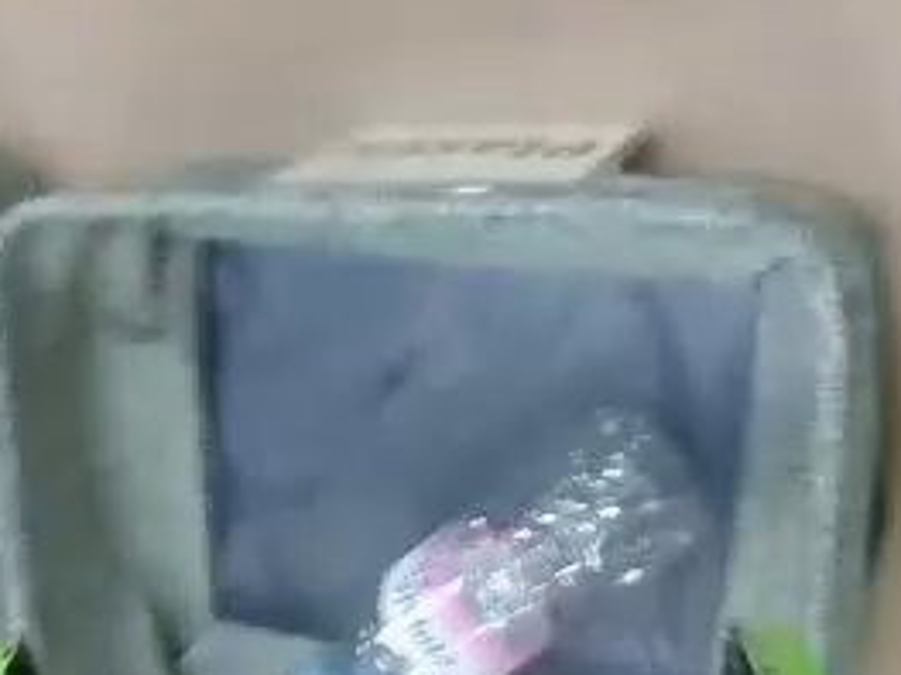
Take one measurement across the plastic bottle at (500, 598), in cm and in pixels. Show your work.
Physical size: about 5.7 cm
Edge pixels: (448, 526), (540, 654)
Apparent size = sqrt((540 - 448)^2 + (654 - 526)^2) = 158 px
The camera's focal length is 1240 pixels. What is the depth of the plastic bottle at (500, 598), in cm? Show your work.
Distance = focal length * physical size / apparent size = 1240 * 5.7 / 158 = 44.7 cm
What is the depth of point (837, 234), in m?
0.341
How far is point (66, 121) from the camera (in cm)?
54.4
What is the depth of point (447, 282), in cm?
44.9
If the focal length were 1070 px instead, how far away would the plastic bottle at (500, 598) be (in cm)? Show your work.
Distance = focal length * physical size / apparent size = 1070 * 5.7 / 158 = 38.6 cm
